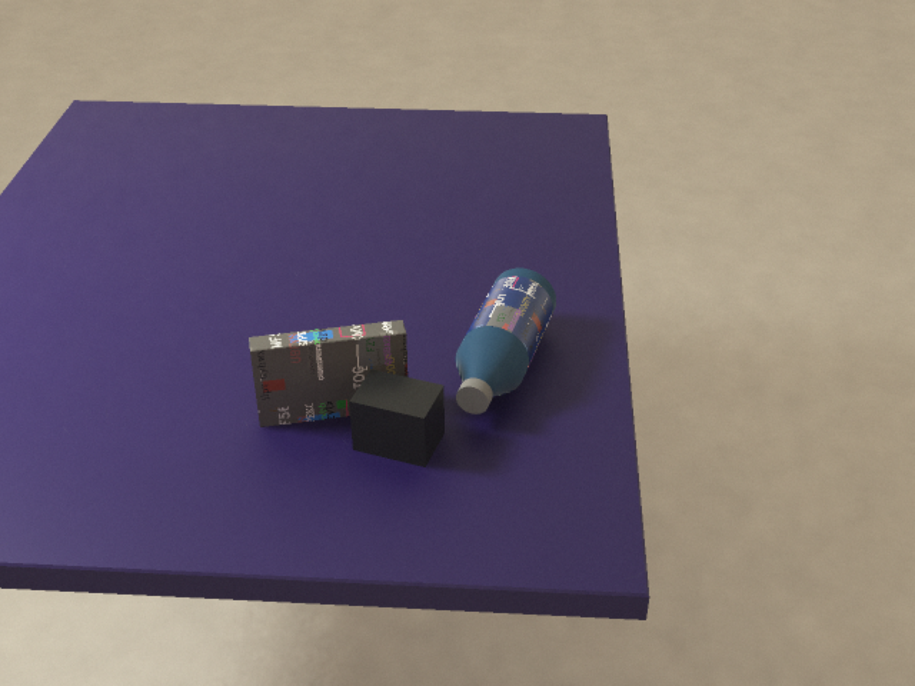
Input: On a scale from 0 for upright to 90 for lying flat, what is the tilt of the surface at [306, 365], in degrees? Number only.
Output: 0
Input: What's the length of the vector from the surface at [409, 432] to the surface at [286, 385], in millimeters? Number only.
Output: 122
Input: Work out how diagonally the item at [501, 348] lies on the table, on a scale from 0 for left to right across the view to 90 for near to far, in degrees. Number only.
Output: 72
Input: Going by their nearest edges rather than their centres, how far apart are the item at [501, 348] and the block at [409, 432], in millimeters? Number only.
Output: 15
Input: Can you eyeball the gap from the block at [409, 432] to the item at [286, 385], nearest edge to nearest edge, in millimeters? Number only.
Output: 5
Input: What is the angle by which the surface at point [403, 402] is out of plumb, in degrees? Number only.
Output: 90
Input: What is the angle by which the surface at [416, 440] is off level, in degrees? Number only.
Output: 90
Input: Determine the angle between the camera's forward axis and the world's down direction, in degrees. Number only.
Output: 54
